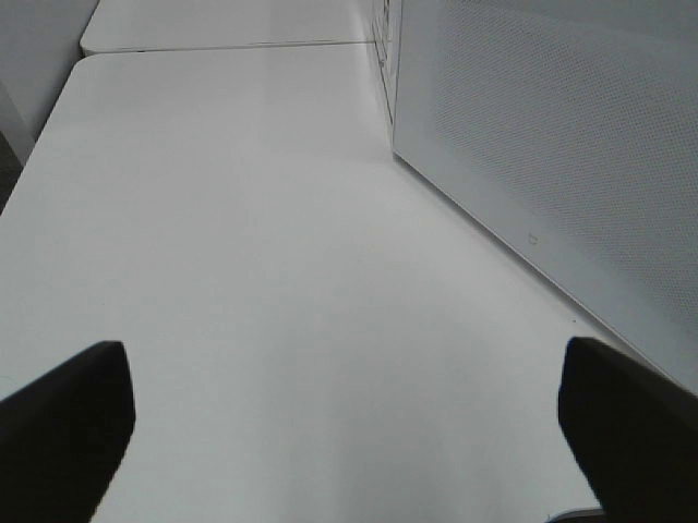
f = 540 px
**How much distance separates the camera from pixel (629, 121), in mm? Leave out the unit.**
317

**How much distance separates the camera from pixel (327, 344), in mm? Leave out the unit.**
404

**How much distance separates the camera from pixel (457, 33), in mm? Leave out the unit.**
403

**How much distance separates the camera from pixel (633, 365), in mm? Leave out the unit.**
104

